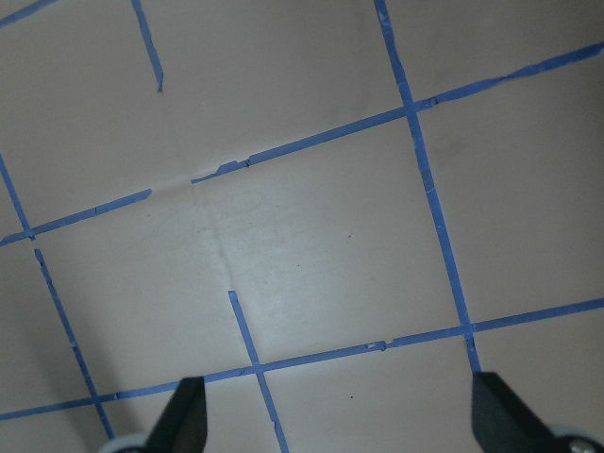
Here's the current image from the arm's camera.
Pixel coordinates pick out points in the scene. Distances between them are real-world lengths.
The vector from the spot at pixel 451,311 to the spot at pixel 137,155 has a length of 393 mm.
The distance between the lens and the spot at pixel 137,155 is 506 mm.
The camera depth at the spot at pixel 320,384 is 522 mm.
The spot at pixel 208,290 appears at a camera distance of 525 mm.
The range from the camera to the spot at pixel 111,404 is 590 mm.
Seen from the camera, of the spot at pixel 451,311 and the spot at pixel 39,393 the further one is the spot at pixel 39,393.
